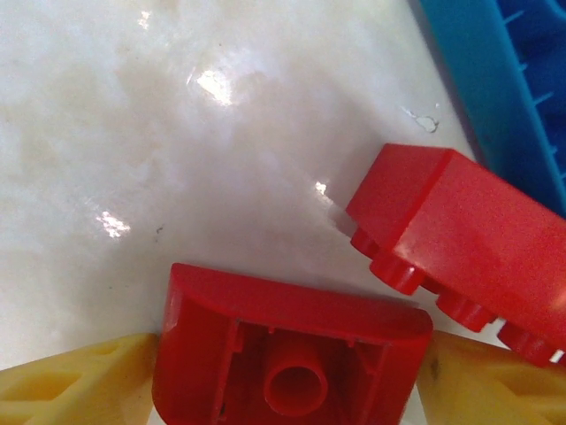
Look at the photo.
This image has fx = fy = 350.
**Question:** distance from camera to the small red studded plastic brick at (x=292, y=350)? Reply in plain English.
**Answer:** 76 millimetres, roughly.

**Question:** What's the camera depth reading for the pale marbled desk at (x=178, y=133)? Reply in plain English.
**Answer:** Looks like 79 millimetres.

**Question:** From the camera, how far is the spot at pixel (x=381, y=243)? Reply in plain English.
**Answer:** 62 millimetres from the camera.

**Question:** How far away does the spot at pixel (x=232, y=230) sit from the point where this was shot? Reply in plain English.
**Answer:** I'd say 85 millimetres.

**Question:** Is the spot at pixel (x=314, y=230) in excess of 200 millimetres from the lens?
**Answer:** No.

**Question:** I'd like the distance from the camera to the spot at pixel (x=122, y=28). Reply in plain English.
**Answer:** About 74 millimetres.

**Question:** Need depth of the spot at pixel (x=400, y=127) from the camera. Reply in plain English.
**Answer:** It's about 82 millimetres away.

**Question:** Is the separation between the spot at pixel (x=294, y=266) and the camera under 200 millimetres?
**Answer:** Yes.

